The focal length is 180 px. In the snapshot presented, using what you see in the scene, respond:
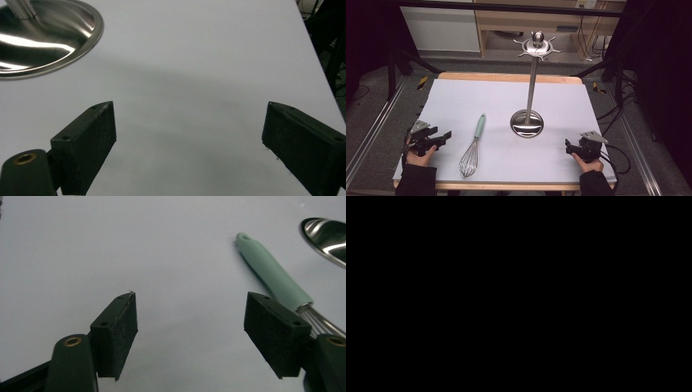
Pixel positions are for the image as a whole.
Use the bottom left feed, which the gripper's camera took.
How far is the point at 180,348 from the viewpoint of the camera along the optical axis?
146 millimetres

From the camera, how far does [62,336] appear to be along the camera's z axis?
5.46 inches

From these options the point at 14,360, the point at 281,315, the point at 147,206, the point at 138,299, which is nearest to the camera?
the point at 281,315

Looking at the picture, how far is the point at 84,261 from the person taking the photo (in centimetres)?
19.1

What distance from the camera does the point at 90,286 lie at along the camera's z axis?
17.1cm

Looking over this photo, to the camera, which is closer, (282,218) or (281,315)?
(281,315)

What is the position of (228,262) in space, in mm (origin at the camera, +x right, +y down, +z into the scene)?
(69, -40, 223)

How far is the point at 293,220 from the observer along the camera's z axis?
1.061 feet

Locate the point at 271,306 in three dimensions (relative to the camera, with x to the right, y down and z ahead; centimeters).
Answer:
(4.6, 0.6, 8.2)

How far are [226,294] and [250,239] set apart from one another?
0.307 ft

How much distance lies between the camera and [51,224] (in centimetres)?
22.3

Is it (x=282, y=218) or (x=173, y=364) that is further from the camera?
(x=282, y=218)

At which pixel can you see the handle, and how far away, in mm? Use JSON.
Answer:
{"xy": [273, 273], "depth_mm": 192}

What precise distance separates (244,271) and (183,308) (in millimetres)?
98

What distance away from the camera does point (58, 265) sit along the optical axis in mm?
182

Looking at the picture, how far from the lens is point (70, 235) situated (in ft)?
0.705

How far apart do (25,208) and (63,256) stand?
0.117 m

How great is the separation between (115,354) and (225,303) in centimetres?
13.7
